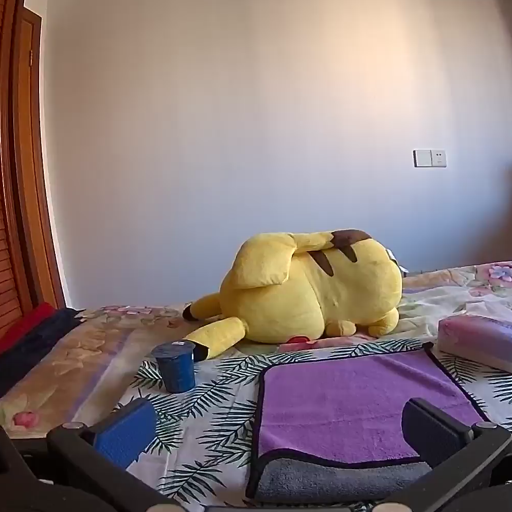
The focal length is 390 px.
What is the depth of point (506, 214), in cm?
169.8
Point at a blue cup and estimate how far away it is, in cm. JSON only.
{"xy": [175, 366], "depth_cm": 54.8}
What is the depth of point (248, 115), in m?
1.58
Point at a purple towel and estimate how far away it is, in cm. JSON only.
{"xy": [355, 404], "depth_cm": 48.1}
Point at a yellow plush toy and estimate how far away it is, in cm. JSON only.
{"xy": [309, 291], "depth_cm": 75.7}
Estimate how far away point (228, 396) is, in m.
0.54
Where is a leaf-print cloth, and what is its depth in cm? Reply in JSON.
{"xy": [221, 424], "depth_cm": 47.1}
